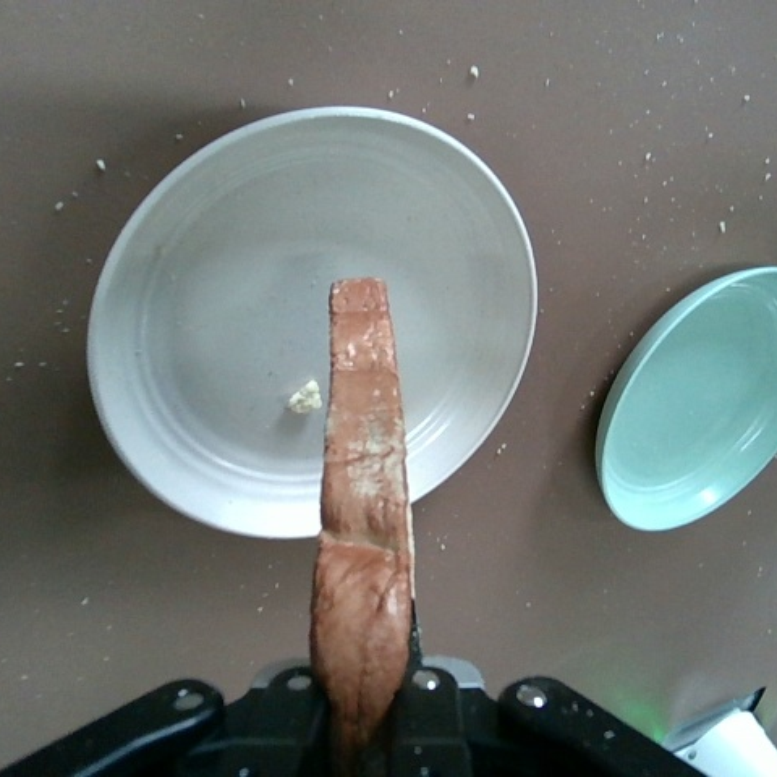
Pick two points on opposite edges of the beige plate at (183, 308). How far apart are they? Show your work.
Real size ≈ 19.8 cm
Edges: (93, 394), (530, 244)
Size in the image = sqrt((530 - 93)^2 + (394 - 244)^2) = 462 px
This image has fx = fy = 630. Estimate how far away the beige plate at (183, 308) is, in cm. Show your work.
Depth = focal length * real size / size in the image = 630 * 19.8 / 462 = 27.0 cm
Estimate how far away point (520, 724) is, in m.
0.10
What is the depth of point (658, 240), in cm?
36.4
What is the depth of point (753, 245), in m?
0.40
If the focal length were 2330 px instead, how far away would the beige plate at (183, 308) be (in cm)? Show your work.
Depth = focal length * real size / size in the image = 2330 * 19.8 / 462 = 99.9 cm
